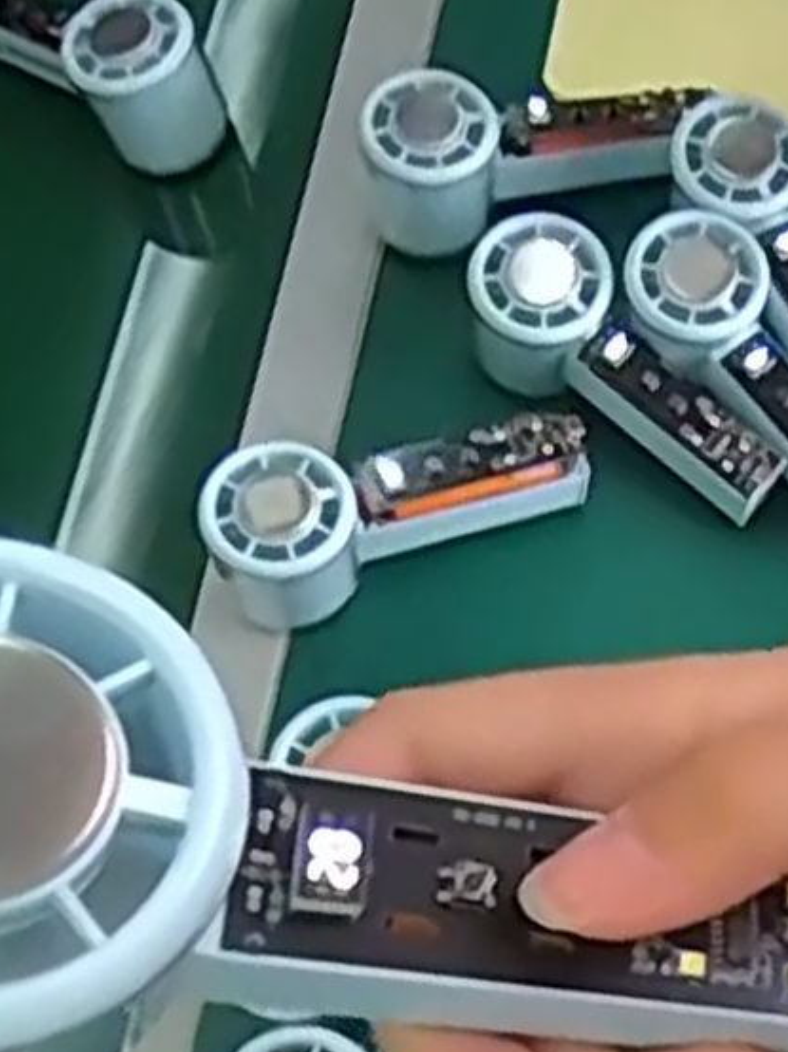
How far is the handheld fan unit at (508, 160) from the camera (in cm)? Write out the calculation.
Edges: (359, 139), (670, 168)
Real size ≈ 13.6 cm
Size in pixels = √((670 − 359)² + (168 − 139)²) = 312 px
Focal length ≈ 1510 px
Distance from the camera = focal length × real size ÷ size in pixels = 1510 × 13.6 ÷ 312 = 65.8 cm
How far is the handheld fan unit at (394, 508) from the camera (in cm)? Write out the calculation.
Edges: (201, 542), (587, 498)
Real size ≈ 15.6 cm
Size in pixels = √((587 − 201)² + (542 − 498)²) = 388 px
Distance from the camera = focal length × real size ÷ size in pixels = 1510 × 15.6 ÷ 388 = 60.7 cm
